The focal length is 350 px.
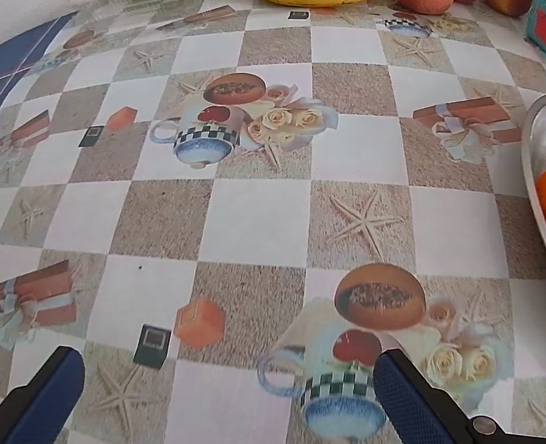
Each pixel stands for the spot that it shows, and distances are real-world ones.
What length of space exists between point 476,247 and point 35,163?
1.228ft

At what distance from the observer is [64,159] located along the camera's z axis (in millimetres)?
274

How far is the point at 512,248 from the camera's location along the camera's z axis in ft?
0.631

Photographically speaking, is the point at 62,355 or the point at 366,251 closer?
the point at 62,355

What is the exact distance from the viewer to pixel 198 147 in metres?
0.256

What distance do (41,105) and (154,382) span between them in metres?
0.329

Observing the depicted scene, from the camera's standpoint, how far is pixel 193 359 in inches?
7.15

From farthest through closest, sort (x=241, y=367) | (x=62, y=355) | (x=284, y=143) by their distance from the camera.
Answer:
(x=284, y=143) → (x=241, y=367) → (x=62, y=355)

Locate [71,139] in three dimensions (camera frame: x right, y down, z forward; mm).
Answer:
(-186, -81, 284)

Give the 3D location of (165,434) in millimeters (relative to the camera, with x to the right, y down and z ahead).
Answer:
(-57, 118, 163)

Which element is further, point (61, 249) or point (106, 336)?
point (61, 249)

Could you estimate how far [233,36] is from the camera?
320 mm

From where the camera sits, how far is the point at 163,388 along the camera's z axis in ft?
0.575

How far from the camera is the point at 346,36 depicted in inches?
11.77

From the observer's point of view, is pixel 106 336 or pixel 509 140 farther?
pixel 509 140

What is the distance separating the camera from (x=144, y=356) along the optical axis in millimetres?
185

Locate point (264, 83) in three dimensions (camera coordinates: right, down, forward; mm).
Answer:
(-5, -116, 280)

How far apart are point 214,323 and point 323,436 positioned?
0.088 metres

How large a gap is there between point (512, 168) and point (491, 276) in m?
0.093

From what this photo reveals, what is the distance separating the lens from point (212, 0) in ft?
1.240

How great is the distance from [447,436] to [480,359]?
0.130 metres

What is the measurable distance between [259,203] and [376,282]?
0.089 metres

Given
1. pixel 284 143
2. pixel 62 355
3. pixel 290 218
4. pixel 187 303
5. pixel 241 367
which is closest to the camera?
pixel 62 355
